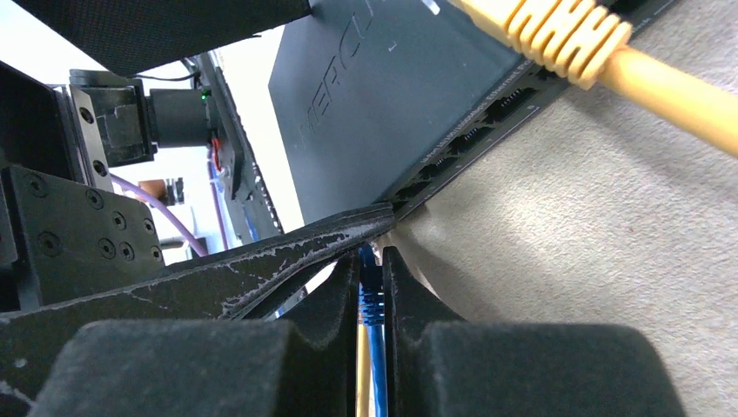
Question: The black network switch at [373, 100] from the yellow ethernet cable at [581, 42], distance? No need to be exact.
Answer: 6 cm

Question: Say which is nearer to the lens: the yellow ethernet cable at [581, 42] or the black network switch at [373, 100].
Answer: the yellow ethernet cable

